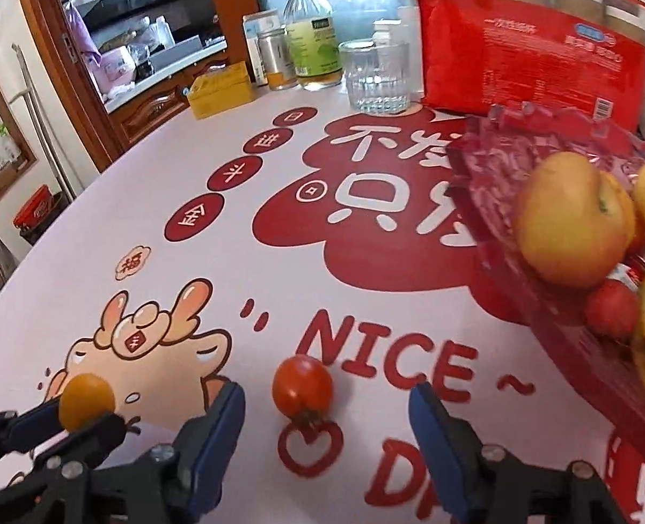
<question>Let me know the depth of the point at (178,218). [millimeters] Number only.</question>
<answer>279</answer>
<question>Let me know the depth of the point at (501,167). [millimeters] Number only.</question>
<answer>176</answer>
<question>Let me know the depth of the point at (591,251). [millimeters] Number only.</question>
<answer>109</answer>
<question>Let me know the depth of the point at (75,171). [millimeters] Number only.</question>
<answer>1132</answer>
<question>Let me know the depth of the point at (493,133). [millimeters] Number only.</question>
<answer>176</answer>
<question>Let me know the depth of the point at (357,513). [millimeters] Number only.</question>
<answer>108</answer>
